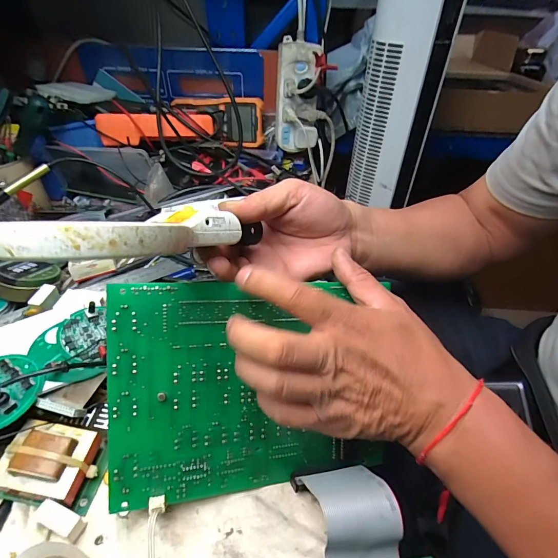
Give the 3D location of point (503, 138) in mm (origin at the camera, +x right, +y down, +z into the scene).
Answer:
(506, -316, 786)

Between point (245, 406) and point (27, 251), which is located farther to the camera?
point (245, 406)

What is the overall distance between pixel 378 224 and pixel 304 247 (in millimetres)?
81

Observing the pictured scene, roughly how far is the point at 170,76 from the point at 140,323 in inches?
23.00

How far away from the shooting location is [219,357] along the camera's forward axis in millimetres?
257

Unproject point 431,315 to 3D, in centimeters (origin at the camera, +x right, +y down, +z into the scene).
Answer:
(19.8, 4.7, 45.4)

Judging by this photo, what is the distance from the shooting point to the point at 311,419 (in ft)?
0.721

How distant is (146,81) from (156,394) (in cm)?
62.9

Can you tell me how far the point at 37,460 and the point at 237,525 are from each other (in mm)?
153

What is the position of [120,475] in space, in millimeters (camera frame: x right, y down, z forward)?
(-109, 136, 241)

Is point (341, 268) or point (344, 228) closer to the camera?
point (341, 268)

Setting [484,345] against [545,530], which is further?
[484,345]

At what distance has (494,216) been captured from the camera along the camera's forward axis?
364mm

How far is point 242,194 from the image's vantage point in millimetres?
568

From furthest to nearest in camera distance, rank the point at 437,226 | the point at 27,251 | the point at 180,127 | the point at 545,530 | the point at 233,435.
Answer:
the point at 180,127 > the point at 437,226 > the point at 233,435 > the point at 545,530 > the point at 27,251

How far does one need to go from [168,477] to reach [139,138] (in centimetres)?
49.9

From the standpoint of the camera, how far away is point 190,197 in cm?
56.0

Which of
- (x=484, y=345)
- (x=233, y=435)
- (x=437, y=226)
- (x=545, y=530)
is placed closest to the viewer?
(x=545, y=530)

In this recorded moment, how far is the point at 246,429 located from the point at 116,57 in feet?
2.196

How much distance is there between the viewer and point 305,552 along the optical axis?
9.69 inches

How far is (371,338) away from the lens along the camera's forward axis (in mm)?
219

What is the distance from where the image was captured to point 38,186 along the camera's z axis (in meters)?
0.536

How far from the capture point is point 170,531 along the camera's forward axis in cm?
25.4
